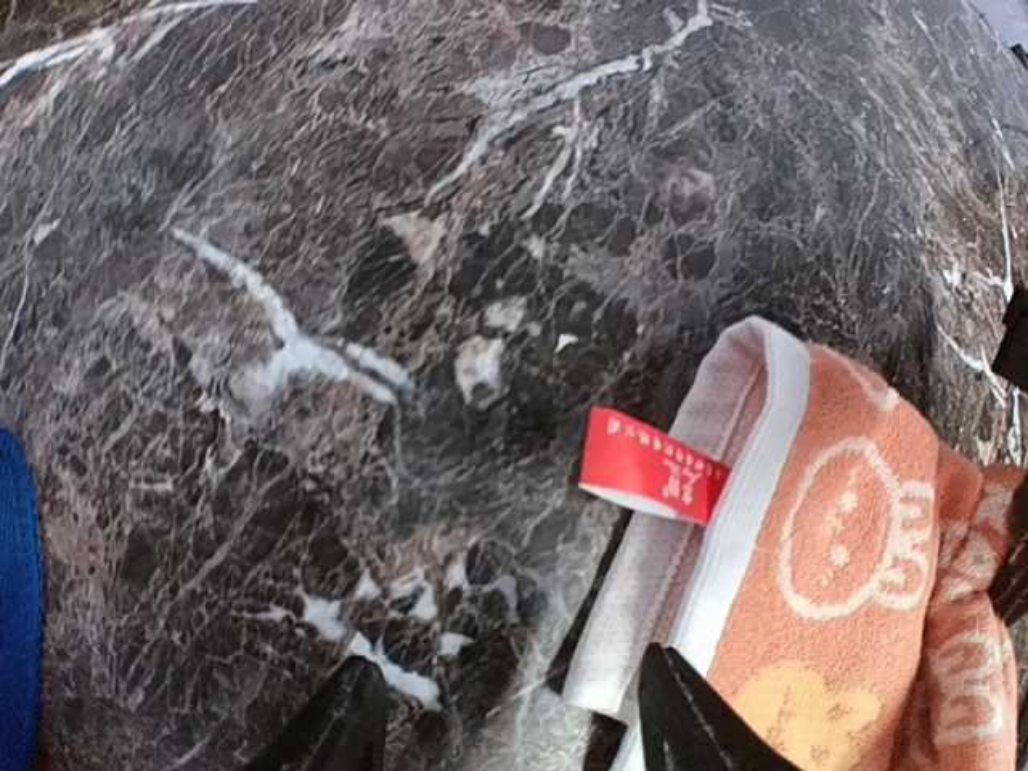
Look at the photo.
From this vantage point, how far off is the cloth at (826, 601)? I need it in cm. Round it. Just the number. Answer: 12
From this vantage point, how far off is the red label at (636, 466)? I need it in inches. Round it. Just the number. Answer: 5
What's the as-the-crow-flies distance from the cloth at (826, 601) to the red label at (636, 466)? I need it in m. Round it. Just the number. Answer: 0.07
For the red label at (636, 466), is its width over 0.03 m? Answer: No.
